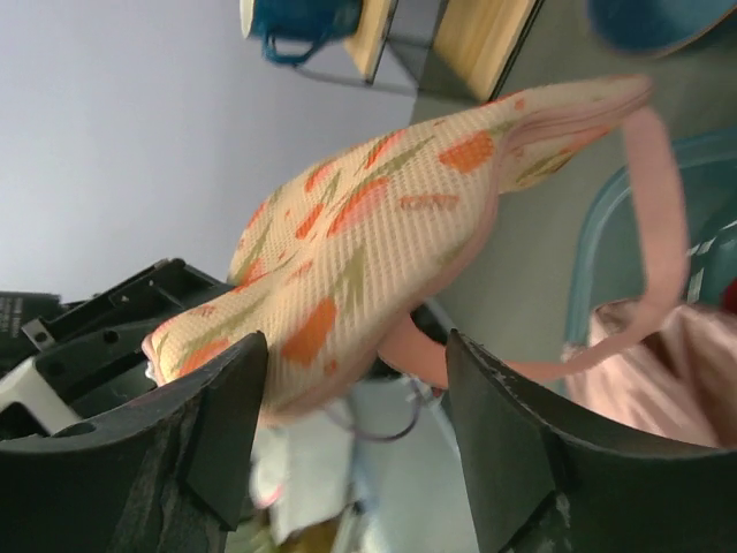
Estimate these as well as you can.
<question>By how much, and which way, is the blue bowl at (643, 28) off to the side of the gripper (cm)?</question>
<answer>20.4 right</answer>
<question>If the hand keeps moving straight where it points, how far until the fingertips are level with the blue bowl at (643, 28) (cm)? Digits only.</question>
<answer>26.6</answer>
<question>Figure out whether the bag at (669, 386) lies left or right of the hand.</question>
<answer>right</answer>
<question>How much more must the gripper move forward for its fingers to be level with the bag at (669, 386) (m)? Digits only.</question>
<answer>0.029</answer>
